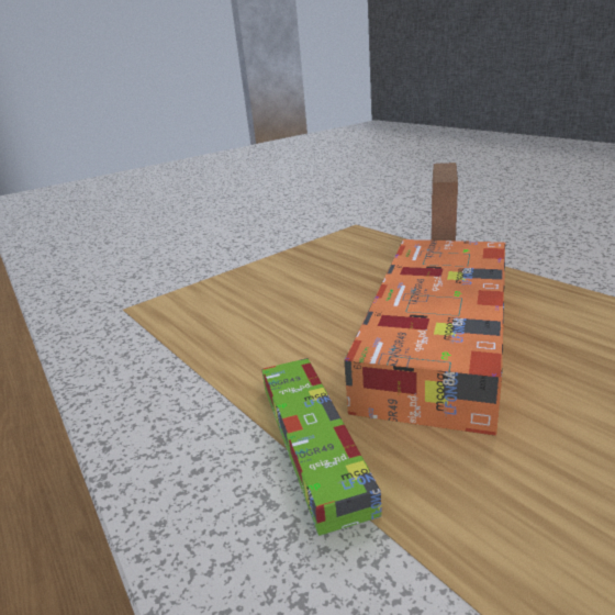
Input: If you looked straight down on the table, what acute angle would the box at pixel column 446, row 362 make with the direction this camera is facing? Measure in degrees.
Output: 22 degrees
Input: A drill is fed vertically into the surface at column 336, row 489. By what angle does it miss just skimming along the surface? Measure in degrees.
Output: 90 degrees
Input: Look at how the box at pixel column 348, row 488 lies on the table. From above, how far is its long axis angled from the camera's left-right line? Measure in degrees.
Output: 74 degrees
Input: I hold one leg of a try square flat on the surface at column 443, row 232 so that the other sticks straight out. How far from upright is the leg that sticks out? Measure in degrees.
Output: 90 degrees
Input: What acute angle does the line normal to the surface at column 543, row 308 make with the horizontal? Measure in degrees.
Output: 90 degrees
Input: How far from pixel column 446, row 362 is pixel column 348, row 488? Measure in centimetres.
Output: 9.0 centimetres
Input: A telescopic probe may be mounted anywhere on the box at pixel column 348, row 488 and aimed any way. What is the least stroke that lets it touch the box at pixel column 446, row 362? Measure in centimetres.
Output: 1.1 centimetres
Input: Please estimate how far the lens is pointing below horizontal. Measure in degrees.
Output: 27 degrees
